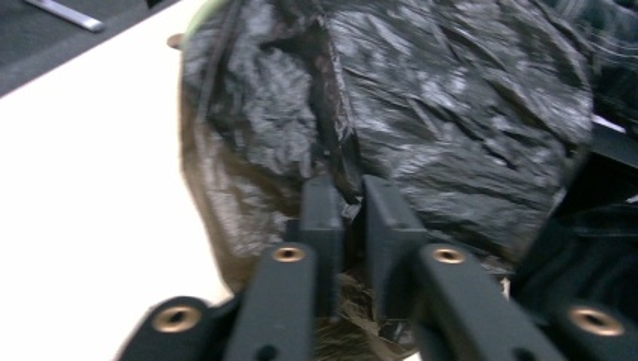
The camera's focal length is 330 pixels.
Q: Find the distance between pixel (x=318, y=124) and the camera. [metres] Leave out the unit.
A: 0.137
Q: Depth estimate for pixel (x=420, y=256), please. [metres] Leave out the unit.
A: 0.070
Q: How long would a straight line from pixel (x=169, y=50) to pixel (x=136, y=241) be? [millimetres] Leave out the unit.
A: 314
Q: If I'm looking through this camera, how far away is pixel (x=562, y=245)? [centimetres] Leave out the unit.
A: 46.4
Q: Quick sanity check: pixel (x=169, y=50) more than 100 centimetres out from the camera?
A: No.
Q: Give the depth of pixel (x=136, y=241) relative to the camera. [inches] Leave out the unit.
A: 11.9
